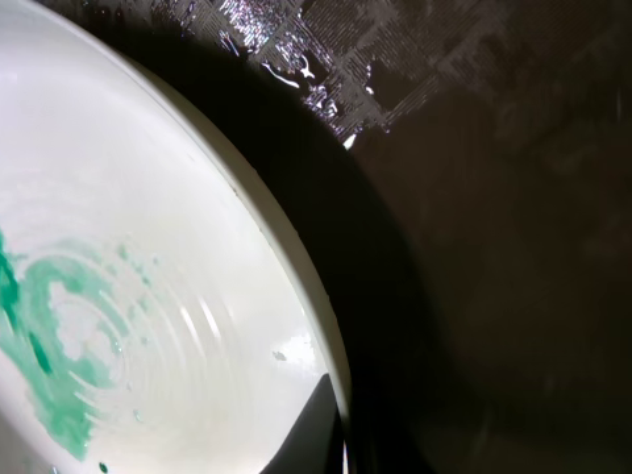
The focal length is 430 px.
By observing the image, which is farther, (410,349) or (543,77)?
(410,349)

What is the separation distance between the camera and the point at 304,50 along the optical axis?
0.267 feet

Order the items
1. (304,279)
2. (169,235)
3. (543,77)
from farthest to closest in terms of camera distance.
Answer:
(169,235), (304,279), (543,77)

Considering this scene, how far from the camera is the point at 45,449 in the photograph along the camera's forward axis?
0.560 ft

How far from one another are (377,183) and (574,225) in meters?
0.04

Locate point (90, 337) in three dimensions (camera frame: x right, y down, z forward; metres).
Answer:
(-0.067, 0.030, 0.133)

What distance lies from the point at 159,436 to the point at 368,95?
11.9cm

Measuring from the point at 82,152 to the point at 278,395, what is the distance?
3.07 inches

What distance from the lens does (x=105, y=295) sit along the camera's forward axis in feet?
0.41

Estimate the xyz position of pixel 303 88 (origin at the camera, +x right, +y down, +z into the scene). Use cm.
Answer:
(-0.2, -2.9, 8.4)

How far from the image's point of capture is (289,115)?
0.09m

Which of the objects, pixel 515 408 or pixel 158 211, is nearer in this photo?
pixel 515 408

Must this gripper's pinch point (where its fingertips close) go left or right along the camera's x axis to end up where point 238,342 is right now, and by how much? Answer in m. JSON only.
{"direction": "left", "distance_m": 0.026}

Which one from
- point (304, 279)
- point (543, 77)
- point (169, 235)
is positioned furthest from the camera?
point (169, 235)

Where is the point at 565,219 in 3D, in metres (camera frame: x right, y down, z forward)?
(0.043, -0.003, 0.071)

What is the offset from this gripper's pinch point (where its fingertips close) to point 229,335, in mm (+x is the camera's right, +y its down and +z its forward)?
(-29, -10, 13)

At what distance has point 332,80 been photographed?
0.265ft

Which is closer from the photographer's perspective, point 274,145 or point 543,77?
point 543,77

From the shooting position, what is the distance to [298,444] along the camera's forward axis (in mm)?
63

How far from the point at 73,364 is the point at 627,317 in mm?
152

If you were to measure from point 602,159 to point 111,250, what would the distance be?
114mm

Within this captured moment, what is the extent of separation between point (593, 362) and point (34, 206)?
14.3 cm

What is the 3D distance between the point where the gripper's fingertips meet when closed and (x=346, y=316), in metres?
0.02

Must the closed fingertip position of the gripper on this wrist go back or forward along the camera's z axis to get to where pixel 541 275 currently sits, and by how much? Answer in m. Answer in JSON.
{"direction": "back", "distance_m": 0.019}

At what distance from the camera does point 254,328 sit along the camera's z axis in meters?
0.10

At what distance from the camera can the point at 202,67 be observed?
0.09 meters

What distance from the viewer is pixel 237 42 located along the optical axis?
8.7cm
